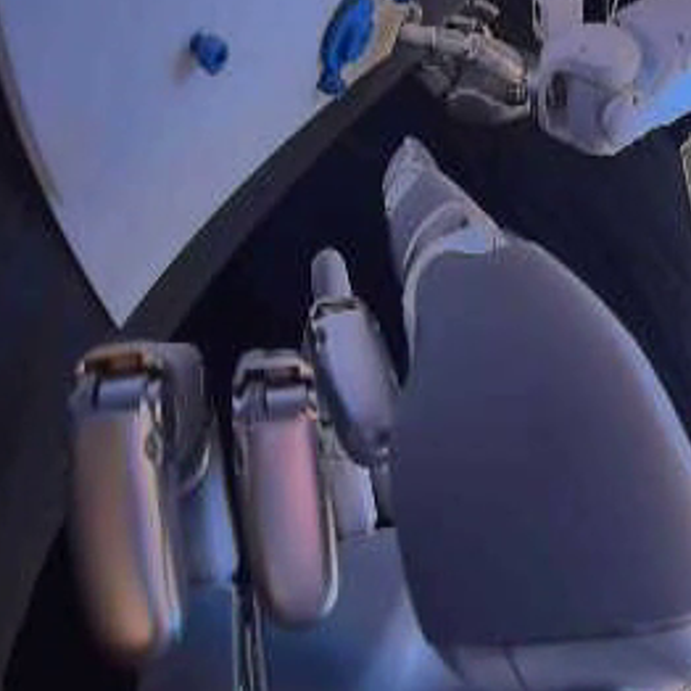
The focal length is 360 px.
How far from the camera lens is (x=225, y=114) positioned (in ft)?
0.68

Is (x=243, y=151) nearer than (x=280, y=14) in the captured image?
No

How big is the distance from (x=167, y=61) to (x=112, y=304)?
4.90 inches

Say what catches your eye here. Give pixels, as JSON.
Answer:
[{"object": "board", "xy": [104, 30]}]

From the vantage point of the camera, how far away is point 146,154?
162mm

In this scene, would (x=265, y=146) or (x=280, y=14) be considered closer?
(x=280, y=14)

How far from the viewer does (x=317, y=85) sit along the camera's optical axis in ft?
0.98

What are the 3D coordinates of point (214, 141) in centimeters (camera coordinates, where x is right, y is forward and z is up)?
(-9.0, 21.7, 10.4)

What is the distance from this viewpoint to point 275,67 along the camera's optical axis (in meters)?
0.22

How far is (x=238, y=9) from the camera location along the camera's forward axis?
152 millimetres

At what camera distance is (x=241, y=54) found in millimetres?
181

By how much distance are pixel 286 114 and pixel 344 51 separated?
0.07 meters

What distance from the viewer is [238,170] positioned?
27.2cm

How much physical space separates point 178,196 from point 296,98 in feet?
0.43

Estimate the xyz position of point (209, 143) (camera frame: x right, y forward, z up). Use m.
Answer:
(-0.091, 0.213, 0.100)

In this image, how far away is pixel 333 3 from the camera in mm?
229

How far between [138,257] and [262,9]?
0.14 metres
